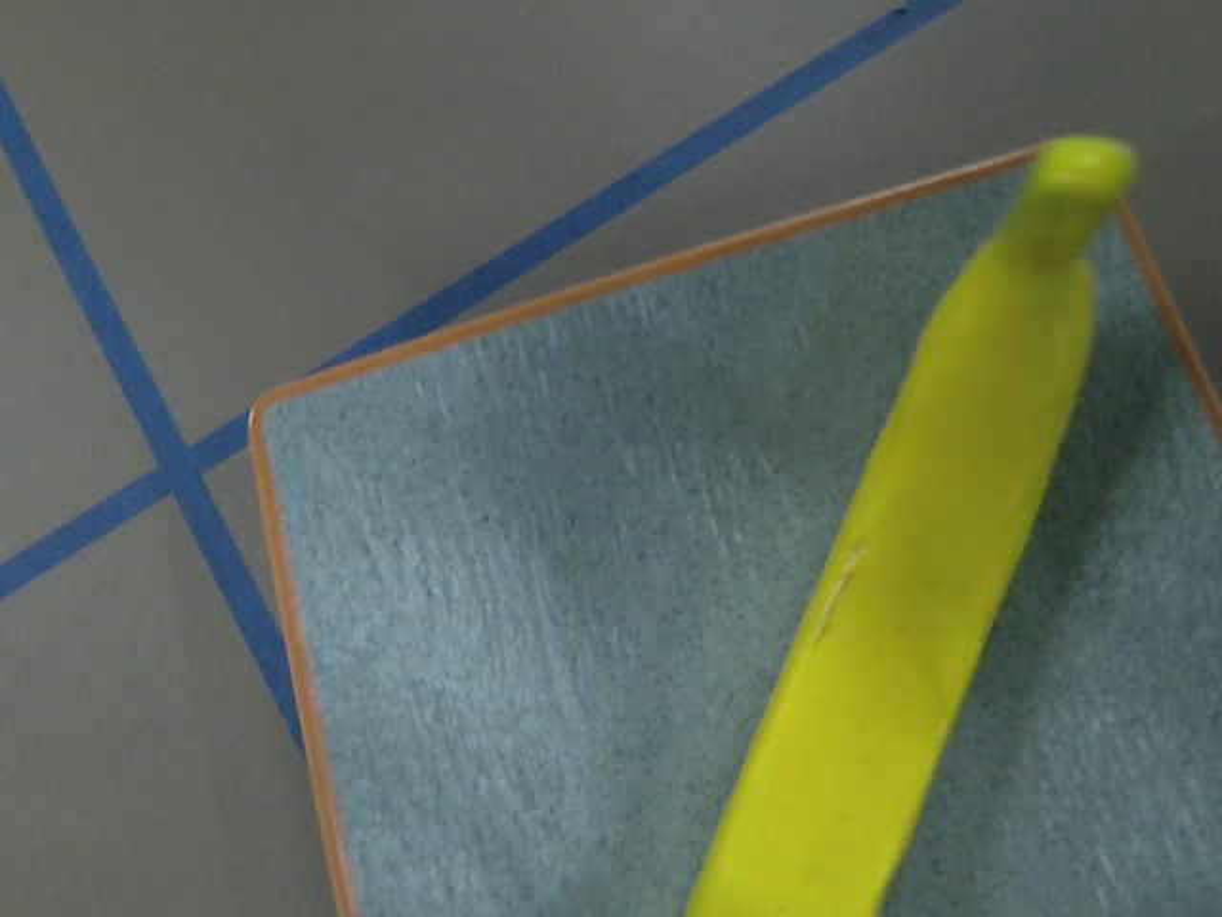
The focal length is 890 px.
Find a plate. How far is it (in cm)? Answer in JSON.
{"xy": [516, 633], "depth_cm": 20.4}
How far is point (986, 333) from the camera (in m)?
0.190
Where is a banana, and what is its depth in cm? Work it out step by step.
Pixel: (917, 633)
Edges: (851, 508), (1014, 574)
Size in pixels = √((1014 − 851)² + (574 − 508)²) = 176 px
Physical size ≈ 3.6 cm
Distance = focal length × physical size ÷ size in pixels = 890 × 3.6 ÷ 176 = 18.2 cm
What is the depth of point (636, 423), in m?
0.212
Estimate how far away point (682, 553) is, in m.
0.205
